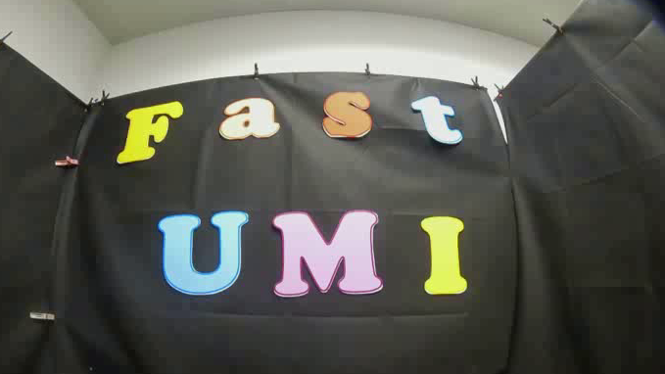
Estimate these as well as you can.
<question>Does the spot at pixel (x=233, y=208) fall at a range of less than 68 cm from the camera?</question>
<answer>No</answer>
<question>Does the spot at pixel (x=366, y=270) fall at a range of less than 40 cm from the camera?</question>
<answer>No</answer>
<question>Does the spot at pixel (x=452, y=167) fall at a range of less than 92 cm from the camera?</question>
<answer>No</answer>
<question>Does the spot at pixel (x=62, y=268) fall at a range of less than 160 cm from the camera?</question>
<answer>Yes</answer>
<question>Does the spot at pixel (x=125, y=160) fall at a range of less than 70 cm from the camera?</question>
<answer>No</answer>
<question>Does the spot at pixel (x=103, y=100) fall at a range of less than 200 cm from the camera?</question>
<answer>Yes</answer>
